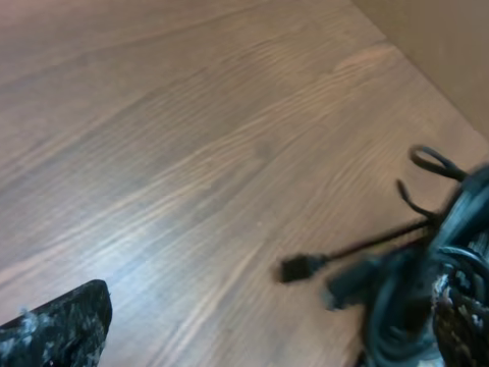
Find: distance between gripper tips and the plug seen at (296,268). (Unit: cm)
39.0
